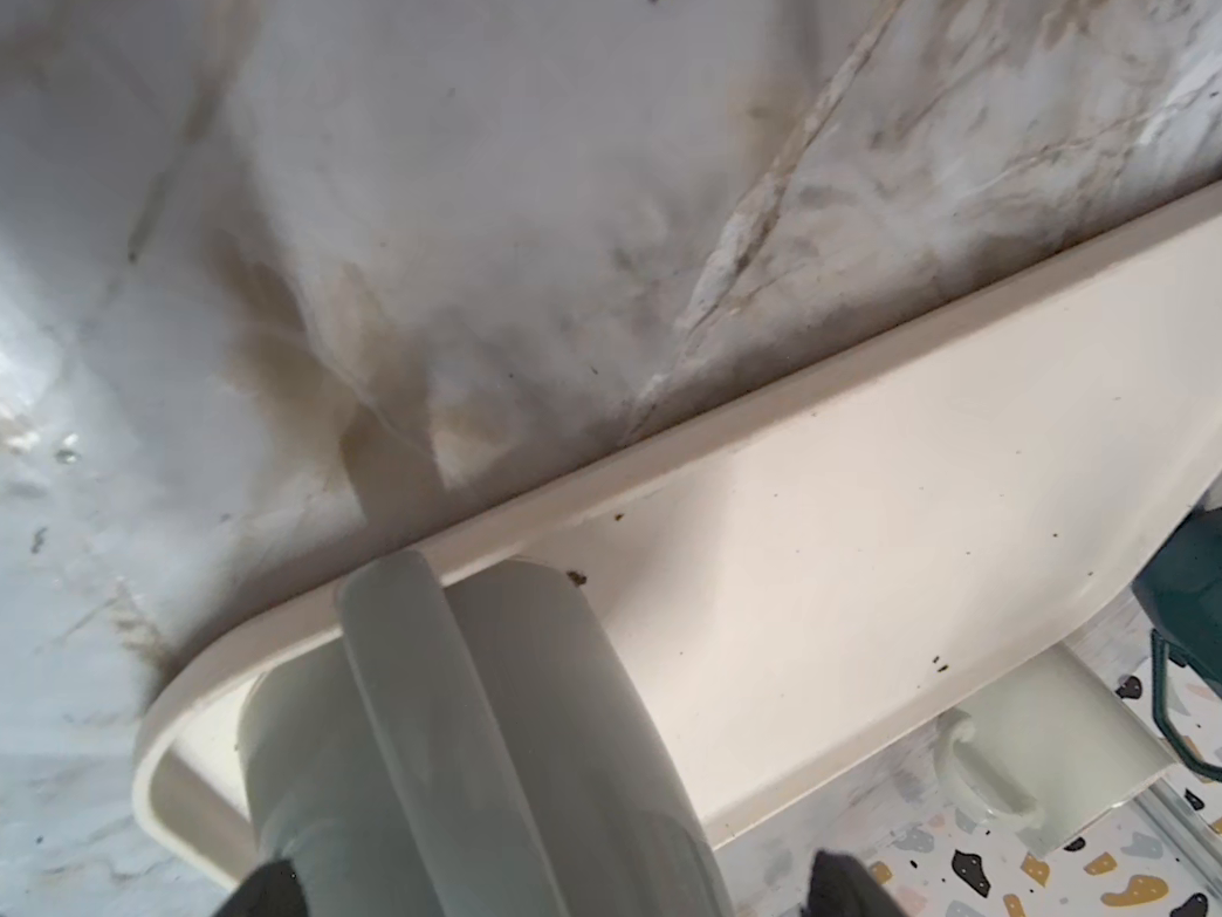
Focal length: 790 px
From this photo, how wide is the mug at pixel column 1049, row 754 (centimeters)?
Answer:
about 9.7cm
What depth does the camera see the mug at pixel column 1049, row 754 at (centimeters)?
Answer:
about 39.5cm
